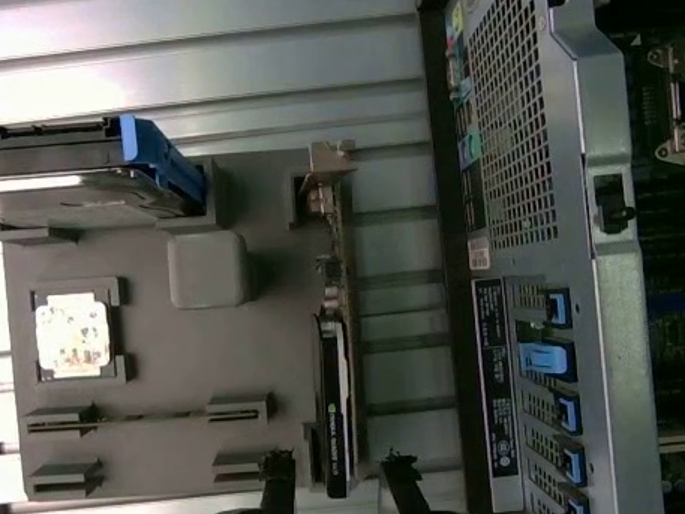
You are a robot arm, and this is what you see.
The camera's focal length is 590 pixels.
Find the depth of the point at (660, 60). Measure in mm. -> It's about 362 millimeters away.
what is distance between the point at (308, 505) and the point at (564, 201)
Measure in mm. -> approx 249 millimeters
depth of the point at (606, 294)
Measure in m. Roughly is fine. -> About 0.20 meters from the camera.
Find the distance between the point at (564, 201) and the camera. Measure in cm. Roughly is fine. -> Estimated at 22 centimeters.
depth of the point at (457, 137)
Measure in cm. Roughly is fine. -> I'd estimate 36 centimeters.
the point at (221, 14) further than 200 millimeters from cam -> yes
